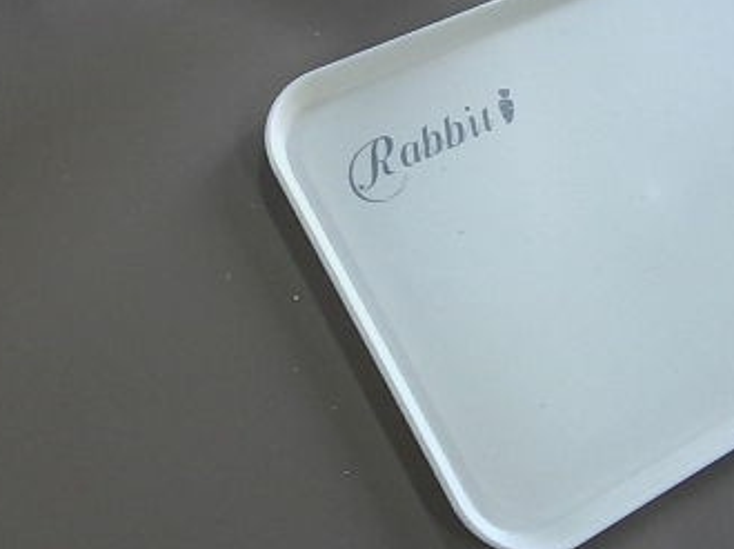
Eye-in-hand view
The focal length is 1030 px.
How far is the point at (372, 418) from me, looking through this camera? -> 40.5 centimetres
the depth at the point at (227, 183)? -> 43.0 centimetres
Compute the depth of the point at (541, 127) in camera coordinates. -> 46.1 centimetres
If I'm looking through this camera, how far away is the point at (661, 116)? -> 47.3 centimetres
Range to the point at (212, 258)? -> 41.7 centimetres
